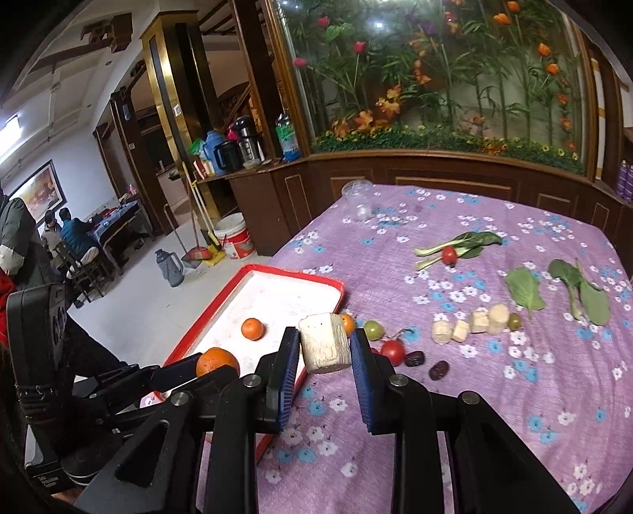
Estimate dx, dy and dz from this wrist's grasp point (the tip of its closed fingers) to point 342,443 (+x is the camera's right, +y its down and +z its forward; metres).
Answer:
(0.020, 0.152, 0.091)

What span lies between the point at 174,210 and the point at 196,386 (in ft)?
15.183

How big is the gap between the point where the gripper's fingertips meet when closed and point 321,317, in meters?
0.017

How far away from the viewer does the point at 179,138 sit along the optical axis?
163.4 cm

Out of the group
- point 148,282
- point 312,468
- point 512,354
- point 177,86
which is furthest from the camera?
point 148,282

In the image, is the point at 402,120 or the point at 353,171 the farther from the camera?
the point at 353,171

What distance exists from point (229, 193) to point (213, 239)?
1.485 ft

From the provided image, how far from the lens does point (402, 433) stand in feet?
0.179

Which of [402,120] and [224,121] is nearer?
[402,120]

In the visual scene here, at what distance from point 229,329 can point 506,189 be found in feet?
4.613

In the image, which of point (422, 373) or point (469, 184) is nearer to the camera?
point (422, 373)

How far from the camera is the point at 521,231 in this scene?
428mm

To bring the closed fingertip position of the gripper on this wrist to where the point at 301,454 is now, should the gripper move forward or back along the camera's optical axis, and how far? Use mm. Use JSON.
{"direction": "forward", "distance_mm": 85}

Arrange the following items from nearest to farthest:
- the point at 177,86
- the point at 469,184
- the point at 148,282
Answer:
the point at 469,184, the point at 177,86, the point at 148,282

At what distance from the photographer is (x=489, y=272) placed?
14.30 inches

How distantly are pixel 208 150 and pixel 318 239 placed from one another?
1.501 m

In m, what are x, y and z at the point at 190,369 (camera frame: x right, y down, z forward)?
(-0.107, 0.078, 0.164)

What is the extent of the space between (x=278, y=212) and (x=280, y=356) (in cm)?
162.2

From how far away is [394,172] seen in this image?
4.108 feet

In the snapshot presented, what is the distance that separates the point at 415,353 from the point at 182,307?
6.327 feet

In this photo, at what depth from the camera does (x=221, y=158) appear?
4.889 ft

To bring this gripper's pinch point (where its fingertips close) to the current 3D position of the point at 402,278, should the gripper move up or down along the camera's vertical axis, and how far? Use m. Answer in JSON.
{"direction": "up", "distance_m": 0.025}

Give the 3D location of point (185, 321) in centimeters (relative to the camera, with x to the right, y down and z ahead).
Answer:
(-102.6, 36.8, 158.6)

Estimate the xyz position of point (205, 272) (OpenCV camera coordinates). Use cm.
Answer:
(-107.8, -0.1, 205.2)

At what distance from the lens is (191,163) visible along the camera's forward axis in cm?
172.6

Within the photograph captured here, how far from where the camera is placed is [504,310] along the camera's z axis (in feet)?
0.871

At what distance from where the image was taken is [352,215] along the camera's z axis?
589mm
